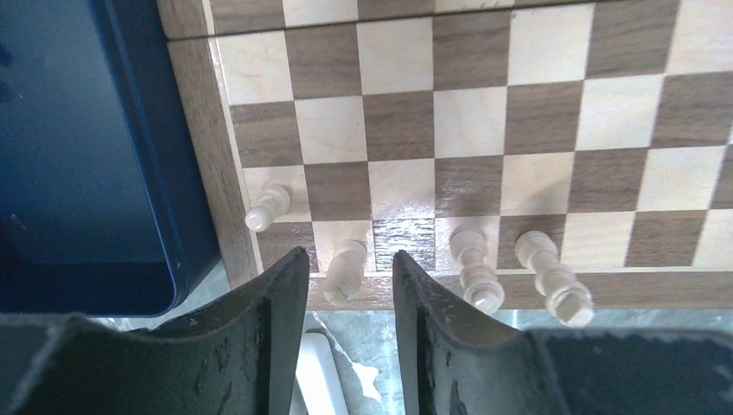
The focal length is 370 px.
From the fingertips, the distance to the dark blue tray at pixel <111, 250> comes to 0.179m.
